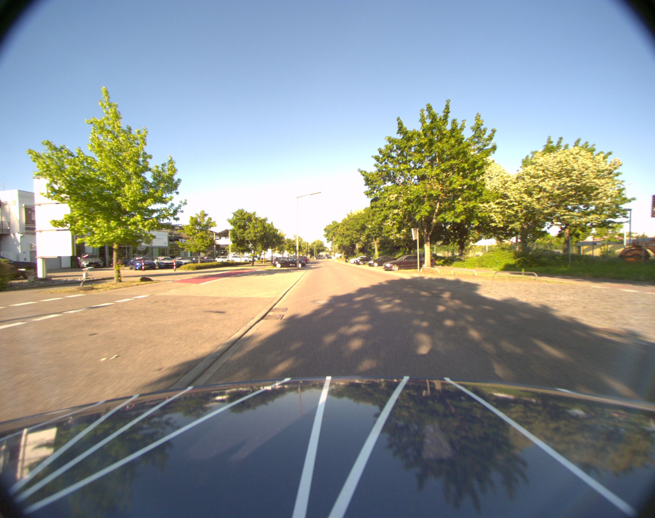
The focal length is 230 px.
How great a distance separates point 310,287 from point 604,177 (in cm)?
2142

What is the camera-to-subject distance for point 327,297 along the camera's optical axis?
918cm

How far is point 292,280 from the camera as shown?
15.6 meters

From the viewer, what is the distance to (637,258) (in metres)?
14.4

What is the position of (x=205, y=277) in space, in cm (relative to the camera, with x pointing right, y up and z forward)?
(-923, -115, 1722)

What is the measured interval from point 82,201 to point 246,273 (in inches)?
463

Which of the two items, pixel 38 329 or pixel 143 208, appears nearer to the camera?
pixel 38 329

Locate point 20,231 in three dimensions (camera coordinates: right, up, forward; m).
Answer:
(-34.90, 3.38, 26.01)

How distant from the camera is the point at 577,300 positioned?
25.0ft

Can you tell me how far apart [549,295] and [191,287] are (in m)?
15.6

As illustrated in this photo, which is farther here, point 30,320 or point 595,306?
point 595,306

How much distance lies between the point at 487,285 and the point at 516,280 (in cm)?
219

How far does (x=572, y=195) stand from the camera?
54.3 feet

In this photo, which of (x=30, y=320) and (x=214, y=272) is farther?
(x=214, y=272)

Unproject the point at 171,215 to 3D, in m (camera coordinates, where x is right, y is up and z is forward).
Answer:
(-8.97, 2.63, 13.08)

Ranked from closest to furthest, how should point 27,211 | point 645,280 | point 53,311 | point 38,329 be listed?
point 38,329 < point 53,311 < point 645,280 < point 27,211

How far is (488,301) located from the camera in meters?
8.40

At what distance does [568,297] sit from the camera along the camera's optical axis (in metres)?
8.11

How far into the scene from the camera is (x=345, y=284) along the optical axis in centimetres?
1341

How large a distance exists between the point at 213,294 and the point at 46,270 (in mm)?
11158

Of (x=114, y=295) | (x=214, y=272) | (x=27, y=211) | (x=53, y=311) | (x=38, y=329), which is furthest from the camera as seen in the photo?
(x=27, y=211)

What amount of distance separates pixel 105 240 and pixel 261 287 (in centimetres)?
724

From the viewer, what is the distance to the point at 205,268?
26.2 metres
